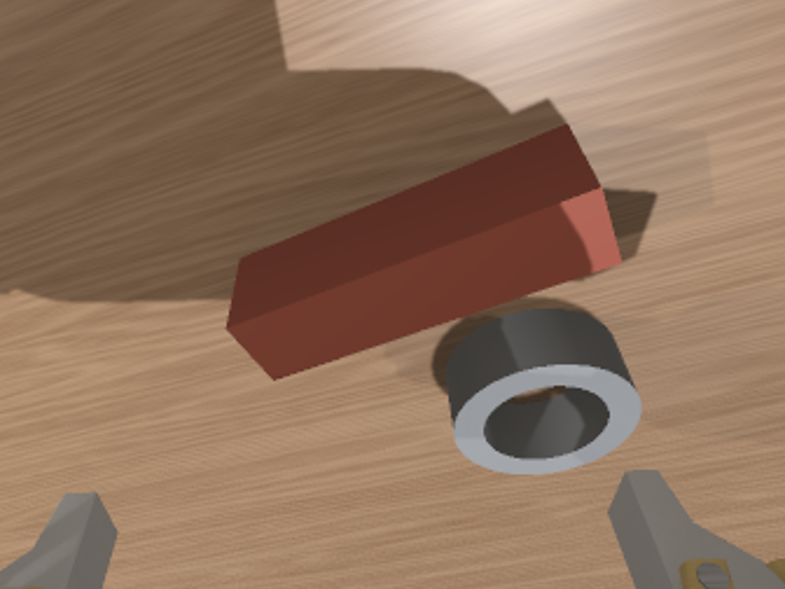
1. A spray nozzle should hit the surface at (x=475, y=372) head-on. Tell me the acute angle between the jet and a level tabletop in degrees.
0
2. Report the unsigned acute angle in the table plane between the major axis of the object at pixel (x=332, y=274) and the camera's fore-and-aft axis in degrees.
69
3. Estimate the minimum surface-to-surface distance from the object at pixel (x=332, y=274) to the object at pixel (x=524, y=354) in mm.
27
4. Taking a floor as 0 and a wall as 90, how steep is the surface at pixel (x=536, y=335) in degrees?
90
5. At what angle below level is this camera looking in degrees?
47
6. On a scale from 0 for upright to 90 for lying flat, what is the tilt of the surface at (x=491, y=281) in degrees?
90
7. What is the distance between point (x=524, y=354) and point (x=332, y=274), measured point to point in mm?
54
